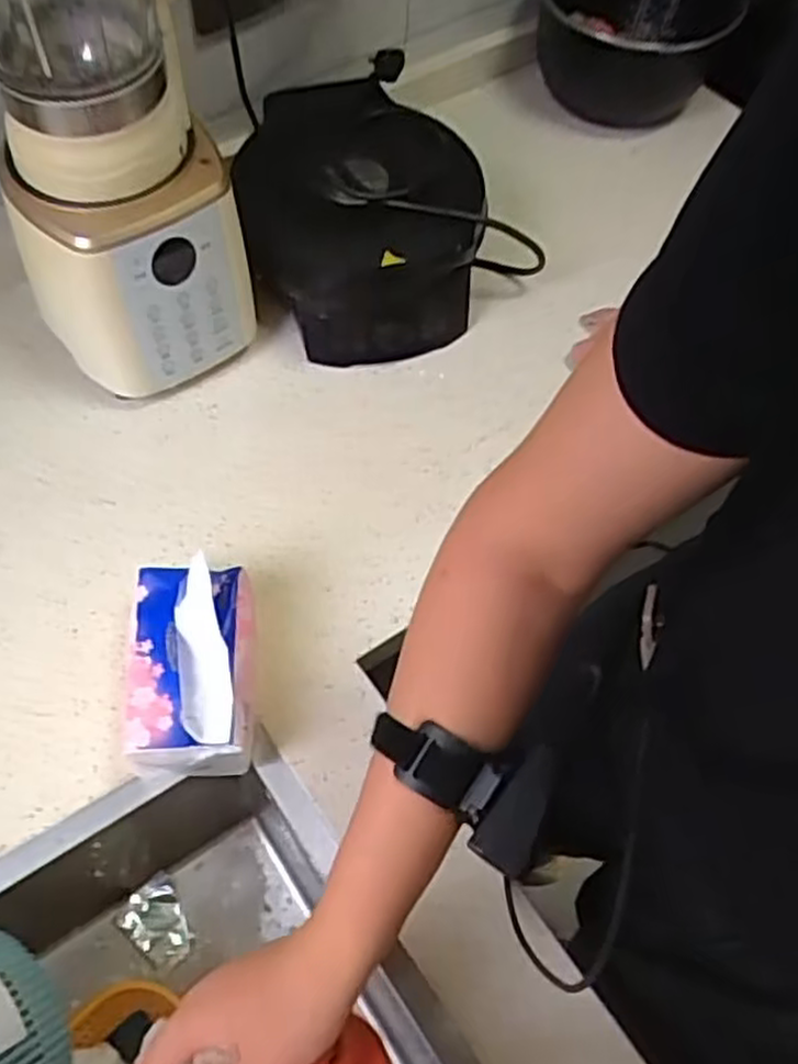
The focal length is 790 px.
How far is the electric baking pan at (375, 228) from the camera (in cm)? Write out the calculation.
Opposite edges: (379, 50), (379, 364)
Actual size ≈ 33.7 cm
Size in pixels = 364 - 50 = 314 px
Depth = focal length * actual size / size in pixels = 790 * 33.7 / 314 = 84.8 cm
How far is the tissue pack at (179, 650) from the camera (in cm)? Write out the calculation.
Opposite edges: (199, 554), (197, 775)
Actual size ≈ 18.1 cm
Size in pixels = sqrt((199 - 197)^2 + (775 - 554)^2) = 221 px
Depth = focal length * actual size / size in pixels = 790 * 18.1 / 221 = 64.7 cm
